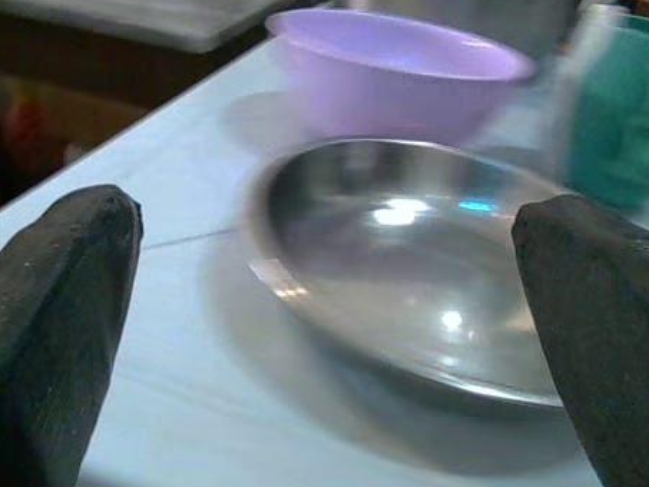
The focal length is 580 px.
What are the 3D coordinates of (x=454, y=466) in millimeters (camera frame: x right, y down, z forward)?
(35, 61, 167)

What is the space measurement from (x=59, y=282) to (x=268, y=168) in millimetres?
172

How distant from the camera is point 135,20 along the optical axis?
0.510m

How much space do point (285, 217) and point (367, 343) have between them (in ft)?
0.258

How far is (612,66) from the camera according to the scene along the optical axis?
300mm

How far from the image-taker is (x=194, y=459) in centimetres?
15.2

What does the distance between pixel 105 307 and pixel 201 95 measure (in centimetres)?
32.6

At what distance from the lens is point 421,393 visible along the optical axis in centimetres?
17.5

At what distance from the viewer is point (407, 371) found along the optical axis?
16.6 cm

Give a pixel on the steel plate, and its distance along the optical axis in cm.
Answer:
(421,261), 24.4 cm

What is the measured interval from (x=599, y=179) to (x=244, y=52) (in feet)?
1.186

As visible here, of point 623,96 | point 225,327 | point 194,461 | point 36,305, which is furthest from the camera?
point 623,96

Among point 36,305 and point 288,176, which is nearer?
point 36,305

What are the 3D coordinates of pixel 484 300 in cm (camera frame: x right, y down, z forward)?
(6.2, 2.2, 23.5)

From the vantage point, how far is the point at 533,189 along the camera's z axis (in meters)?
0.274

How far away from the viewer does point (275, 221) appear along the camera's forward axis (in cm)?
22.5

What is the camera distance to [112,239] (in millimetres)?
82

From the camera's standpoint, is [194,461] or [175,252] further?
[175,252]
